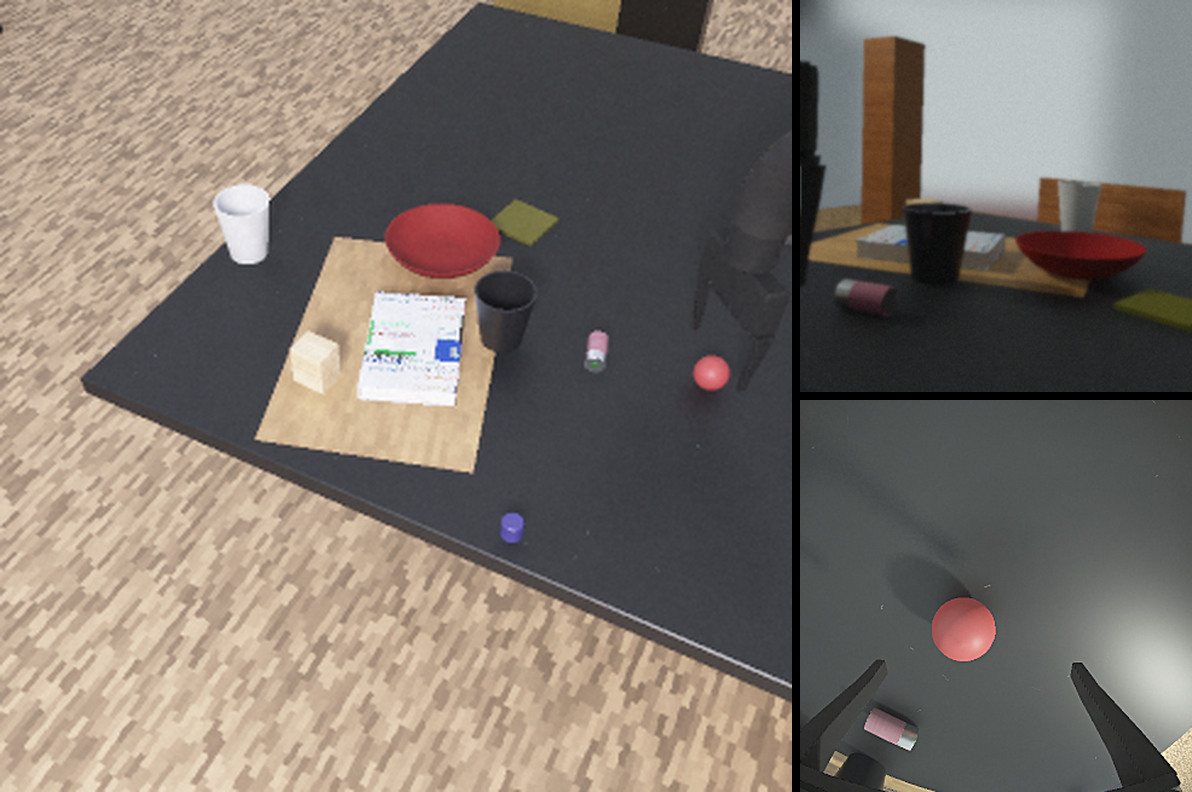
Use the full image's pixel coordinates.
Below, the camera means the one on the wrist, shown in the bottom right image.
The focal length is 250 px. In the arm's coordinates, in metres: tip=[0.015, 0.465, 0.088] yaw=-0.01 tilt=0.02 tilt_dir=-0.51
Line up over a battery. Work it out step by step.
Battery: pixel (891, 729)
Where the gripper would land: (978, 652)
Error right in the image ≈ -0.086 m
Error up in the image ≈ -0.100 m
Image right, in the arm's axes = (cos(yaw), sin(yaw)) = (cos(-0.01), sin(-0.01)) = (1.000, -0.010)
Image up, in the arm's axes = (-sin(yaw), cos(yaw)) = (0.010, 1.000)
Move = error right × image right + error up × image up = -0.086 × (1.000, -0.010) + (-0.100) × (0.010, 1.000) = (-0.087, -0.099) m
Target = tip + move = (0.015, 0.465) + (-0.087, -0.099) = (-0.072, 0.366) m
Length of the move = √((-0.087)² + (-0.099)²) = 0.132 m
Lined up to begin with (within 0.02 m)? 0.132 ≥ 0.02, so no
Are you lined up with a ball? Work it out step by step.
Ball: pixel (963, 629)
Where the gripper would land: (978, 652)
Error right in the image ≈ -0.008 m
Error up in the image ≈ 0.017 m
Image right, in the arm's axes = (cos(yaw), sin(yaw)) = (cos(-0.01), sin(-0.01)) = (1.000, -0.010)
Image up, in the arm's axes = (-sin(yaw), cos(yaw)) = (0.010, 1.000)
Move = error right × image right + error up × image up = -0.008 × (1.000, -0.010) + 0.017 × (0.010, 1.000) = (-0.008, 0.017) m
Target = tip + move = (0.015, 0.465) + (-0.008, 0.017) = (0.007, 0.482) m
Length of the move = √((-0.008)² + 0.017²) = 0.019 m
Lined up (within 0.02 m)? 0.019 < 0.02, so yes
